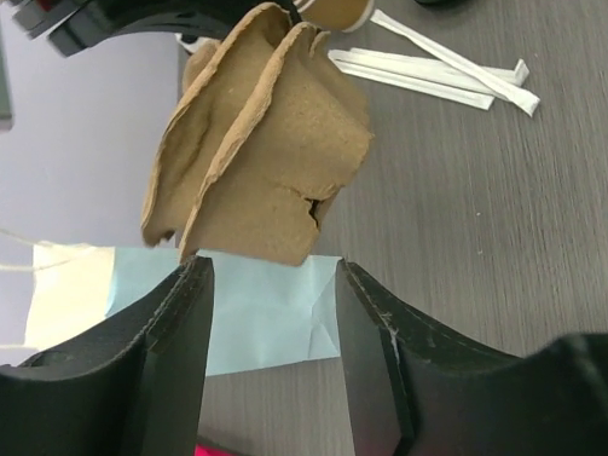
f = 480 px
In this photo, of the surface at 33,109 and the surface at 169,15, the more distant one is the surface at 33,109.
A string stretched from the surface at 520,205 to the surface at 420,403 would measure 38.6 cm.
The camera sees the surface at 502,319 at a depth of 41.3 cm.
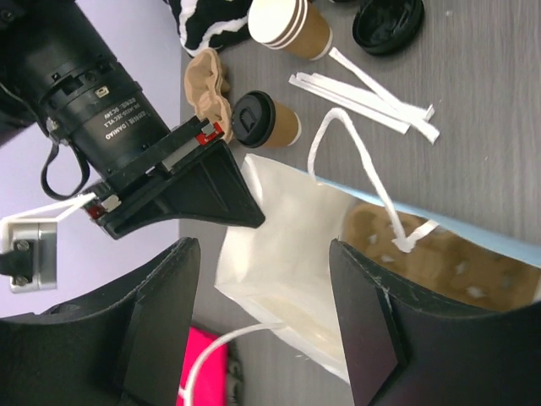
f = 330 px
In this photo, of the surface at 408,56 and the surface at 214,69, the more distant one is the surface at 214,69.
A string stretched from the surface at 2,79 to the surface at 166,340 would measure 19.7 cm.
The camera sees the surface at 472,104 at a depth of 40.1 cm.
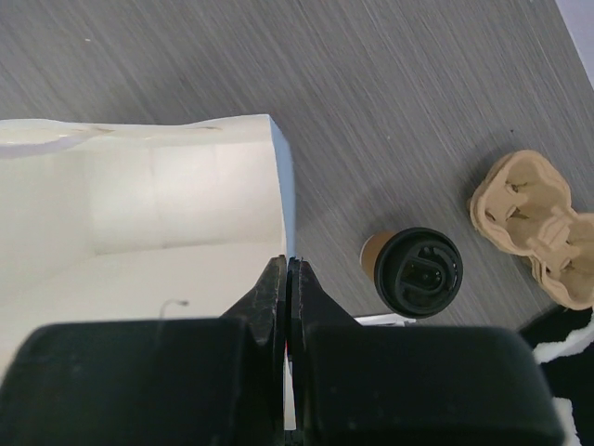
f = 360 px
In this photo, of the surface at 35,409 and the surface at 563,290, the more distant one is the surface at 563,290.
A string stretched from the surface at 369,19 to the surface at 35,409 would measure 45.5 cm.
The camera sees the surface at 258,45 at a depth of 38.6 cm.
